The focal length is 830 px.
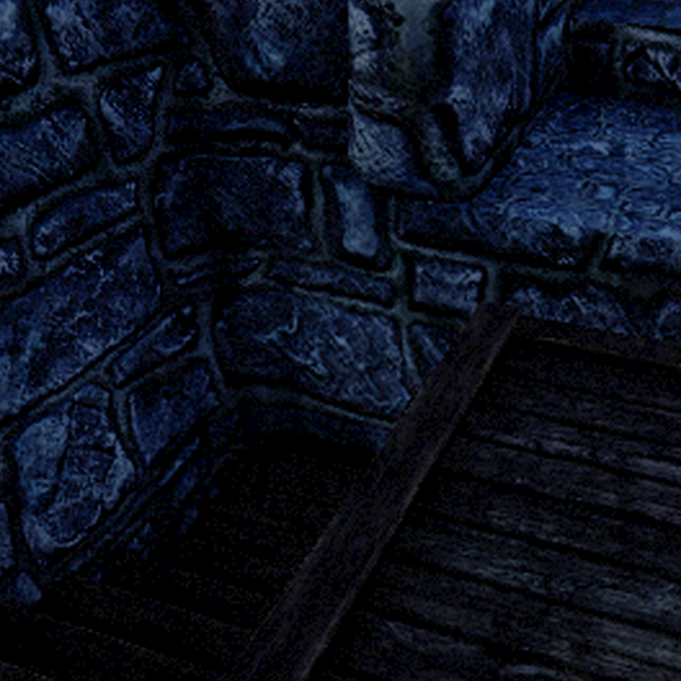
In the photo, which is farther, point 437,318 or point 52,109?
point 437,318

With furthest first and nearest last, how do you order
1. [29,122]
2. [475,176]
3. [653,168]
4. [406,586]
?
[653,168] → [475,176] → [29,122] → [406,586]

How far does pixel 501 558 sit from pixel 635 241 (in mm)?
2188

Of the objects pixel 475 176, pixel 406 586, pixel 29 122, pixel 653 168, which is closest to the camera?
pixel 406 586

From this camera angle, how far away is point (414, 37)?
360 centimetres

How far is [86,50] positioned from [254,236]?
4.11ft

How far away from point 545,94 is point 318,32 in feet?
5.45

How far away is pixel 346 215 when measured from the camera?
14.9 feet

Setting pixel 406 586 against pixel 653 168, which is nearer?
pixel 406 586

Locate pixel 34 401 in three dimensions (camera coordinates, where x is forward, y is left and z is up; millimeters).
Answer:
(4112, 1367, -305)

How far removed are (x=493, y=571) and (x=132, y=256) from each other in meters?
2.97

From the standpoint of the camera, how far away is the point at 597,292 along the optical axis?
4067 mm

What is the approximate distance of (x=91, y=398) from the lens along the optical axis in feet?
14.6

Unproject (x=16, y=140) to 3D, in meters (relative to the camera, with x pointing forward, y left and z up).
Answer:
(3.80, 1.29, 0.80)

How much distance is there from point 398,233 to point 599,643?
2862 millimetres

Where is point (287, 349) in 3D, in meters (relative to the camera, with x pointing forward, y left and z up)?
(5.28, 0.29, -0.08)

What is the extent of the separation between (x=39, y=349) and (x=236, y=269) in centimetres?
129

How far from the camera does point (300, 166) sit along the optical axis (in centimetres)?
453

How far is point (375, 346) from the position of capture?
4937 mm

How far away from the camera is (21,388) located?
4034mm

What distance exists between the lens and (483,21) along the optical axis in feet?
12.5

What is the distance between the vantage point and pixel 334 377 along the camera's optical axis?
17.2 ft

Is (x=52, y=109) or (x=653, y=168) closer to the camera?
(x=52, y=109)
